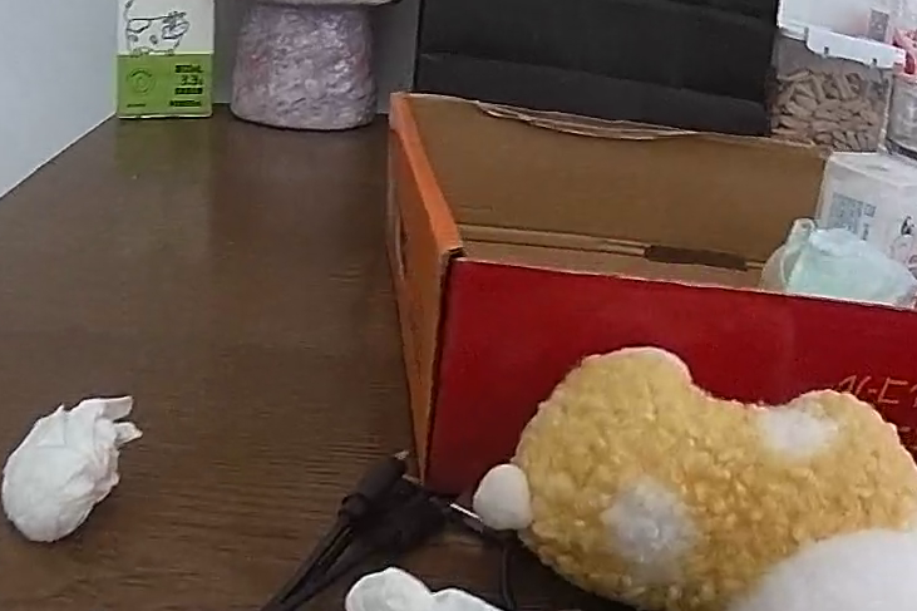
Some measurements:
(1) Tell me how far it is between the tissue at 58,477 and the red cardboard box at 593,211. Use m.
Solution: 0.31 meters
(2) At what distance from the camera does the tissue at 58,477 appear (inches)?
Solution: 9 inches
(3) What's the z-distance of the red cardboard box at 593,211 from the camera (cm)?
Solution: 44 centimeters
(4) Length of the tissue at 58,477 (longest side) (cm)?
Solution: 5 centimeters
